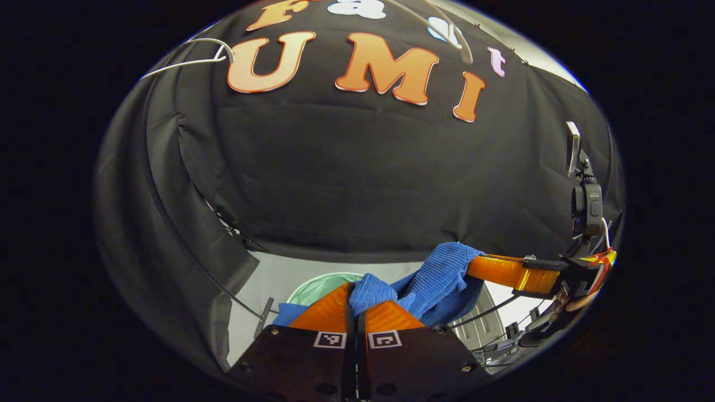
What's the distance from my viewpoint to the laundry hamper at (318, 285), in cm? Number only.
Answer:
54.4
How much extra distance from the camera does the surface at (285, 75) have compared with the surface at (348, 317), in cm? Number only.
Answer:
32.2
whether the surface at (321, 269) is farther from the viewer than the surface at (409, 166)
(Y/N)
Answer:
Y
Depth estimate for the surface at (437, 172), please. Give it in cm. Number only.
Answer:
73.3
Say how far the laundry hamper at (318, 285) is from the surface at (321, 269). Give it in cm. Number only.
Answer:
51.9
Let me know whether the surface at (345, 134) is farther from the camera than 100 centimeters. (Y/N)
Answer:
N
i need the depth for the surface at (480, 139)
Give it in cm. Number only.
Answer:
63.1
